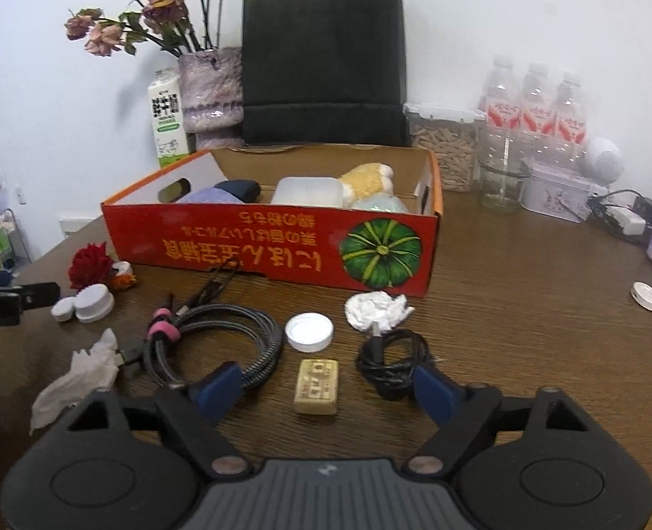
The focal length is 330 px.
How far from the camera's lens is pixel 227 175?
0.487 meters

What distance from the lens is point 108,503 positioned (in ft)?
0.116

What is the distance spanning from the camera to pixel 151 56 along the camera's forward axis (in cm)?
58.7

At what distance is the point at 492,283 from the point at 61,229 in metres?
1.413

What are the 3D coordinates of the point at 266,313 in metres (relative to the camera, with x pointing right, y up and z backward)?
(-0.041, -0.034, -0.229)

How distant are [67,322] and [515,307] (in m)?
0.394

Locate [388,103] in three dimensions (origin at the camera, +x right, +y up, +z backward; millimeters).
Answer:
(85, 225, -420)

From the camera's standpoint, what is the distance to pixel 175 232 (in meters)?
0.275

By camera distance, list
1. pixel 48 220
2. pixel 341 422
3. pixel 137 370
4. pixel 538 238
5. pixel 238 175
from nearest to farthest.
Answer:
pixel 341 422
pixel 137 370
pixel 538 238
pixel 238 175
pixel 48 220

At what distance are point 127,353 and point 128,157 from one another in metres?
0.771

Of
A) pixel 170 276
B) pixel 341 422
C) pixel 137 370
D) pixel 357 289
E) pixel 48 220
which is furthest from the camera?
pixel 48 220

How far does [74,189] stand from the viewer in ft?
2.908

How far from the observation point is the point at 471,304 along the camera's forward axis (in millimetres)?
243

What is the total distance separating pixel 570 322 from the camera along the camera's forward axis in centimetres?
21.6

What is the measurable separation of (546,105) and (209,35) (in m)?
0.548

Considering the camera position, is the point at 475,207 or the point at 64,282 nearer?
the point at 64,282

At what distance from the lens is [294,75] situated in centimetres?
44.6

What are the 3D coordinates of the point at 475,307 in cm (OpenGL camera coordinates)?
(11.6, -3.2, -24.0)

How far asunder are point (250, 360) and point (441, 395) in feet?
0.445

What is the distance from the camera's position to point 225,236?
0.264m

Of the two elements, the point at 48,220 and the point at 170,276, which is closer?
the point at 170,276

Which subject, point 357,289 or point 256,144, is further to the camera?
point 256,144

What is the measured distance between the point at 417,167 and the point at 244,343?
0.314m
